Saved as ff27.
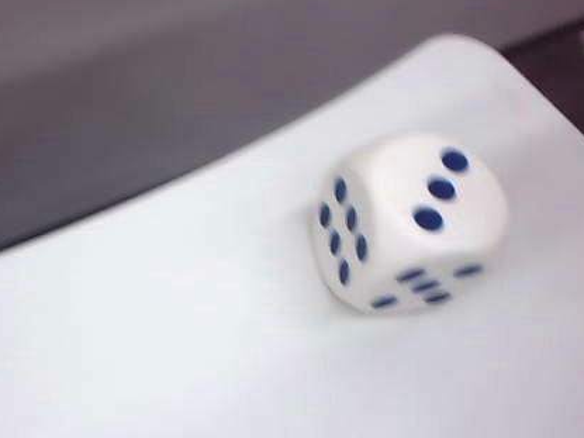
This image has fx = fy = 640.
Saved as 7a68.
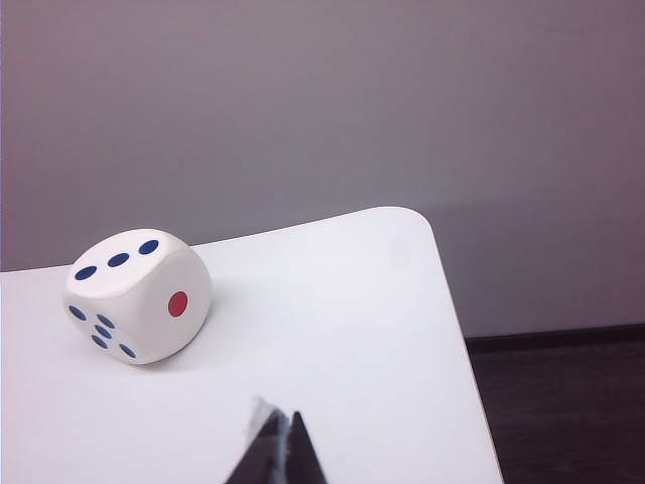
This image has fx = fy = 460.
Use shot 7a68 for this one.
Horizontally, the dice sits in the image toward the left.
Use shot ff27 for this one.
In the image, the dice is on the right.
